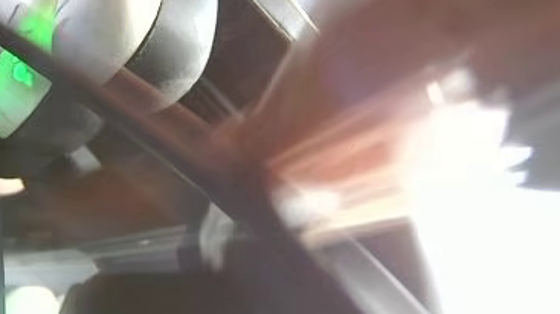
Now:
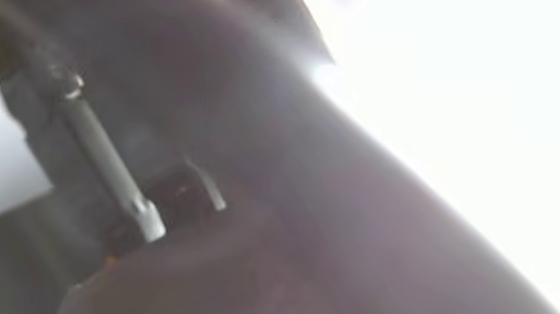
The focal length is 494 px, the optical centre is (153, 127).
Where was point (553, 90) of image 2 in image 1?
out of view
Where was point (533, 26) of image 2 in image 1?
out of view
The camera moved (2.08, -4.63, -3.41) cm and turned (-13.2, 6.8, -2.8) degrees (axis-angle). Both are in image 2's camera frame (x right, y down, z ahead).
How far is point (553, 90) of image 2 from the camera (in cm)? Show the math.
In image 1: out of view, so can't triangulate
Depth by eye ≈ 34.2 cm
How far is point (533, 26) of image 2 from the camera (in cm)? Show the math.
In image 1: out of view, so can't triangulate
Depth by eye ≈ 33.4 cm
